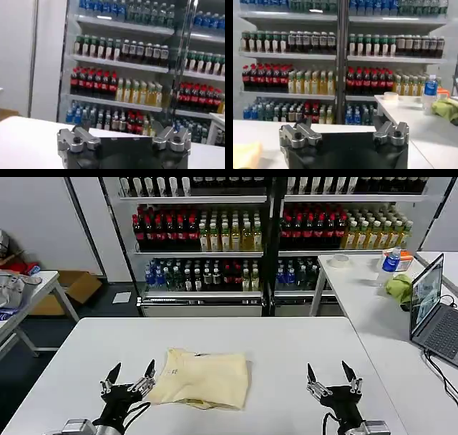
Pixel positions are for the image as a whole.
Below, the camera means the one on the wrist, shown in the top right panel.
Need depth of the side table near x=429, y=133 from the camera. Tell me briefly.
About 0.62 m from the camera.
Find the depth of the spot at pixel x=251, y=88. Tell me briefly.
1.40 m, roughly.
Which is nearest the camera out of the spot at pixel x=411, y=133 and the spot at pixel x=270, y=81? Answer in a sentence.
The spot at pixel x=411, y=133 sits closer.
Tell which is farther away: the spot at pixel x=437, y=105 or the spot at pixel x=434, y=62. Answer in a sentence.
That would be the spot at pixel x=434, y=62.
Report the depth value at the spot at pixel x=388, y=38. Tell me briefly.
Approximately 1.39 m.
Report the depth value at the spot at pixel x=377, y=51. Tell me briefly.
About 1.40 m from the camera.
